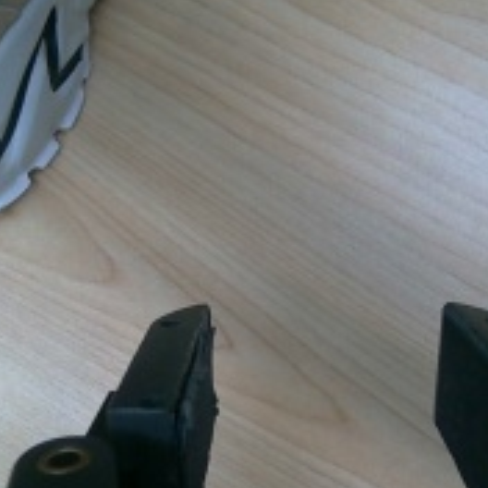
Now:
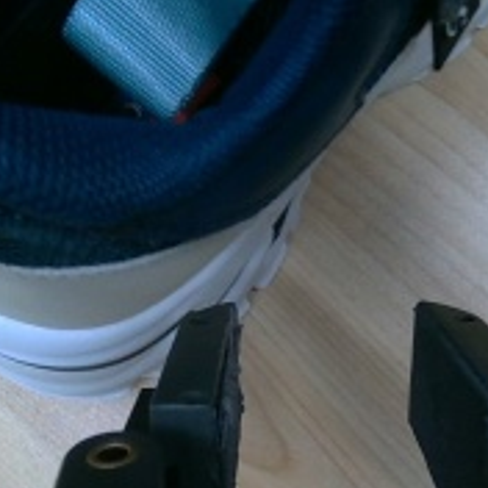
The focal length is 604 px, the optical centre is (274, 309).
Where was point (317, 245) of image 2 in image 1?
[111, 87]
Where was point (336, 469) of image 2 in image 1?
[160, 273]
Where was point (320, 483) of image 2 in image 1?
[147, 287]
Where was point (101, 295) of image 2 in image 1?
out of view
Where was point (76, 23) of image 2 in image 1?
out of view
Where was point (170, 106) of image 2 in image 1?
out of view
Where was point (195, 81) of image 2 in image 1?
out of view
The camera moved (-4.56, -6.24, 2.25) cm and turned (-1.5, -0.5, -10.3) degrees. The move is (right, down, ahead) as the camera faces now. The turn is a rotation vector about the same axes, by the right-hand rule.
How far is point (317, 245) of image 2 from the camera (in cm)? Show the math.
Same point in image 1: (111, 87)
Lens distortion: small
Without the rotation = (111, 87) rotated by (1.5, 0.5, 10.3) degrees = (159, 44)
Parallax in y = 44 - 245 = -201 px
Pixels from centre = 44 - 309 = -265 px
Depth = (focal length · move down - pixels from centre · move ahead) / parallax = (604 · (-6.24) - (-265) · 2.25) / (-201) = (-3768.96 - (-596.25)) / (-201) = -3172.71 / (-201) = 15.8 cm
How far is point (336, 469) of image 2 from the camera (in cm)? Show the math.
Same point in image 1: (160, 273)
Lens distortion: small
Without the rotation = (160, 273) rotated by (1.5, 0.5, 10.3) degrees = (175, 238)
Parallax in y = 238 - 469 = -231 px
Pixels from centre = 238 - 309 = -71 px
Depth = (focal length · move down - pixels from centre · move ahead) / parallax = (604 · (-6.24) - (-71) · 2.25) / (-231) = (-3768.96 - (-159.75)) / (-231) = -3609.21 / (-231) = 15.6 cm
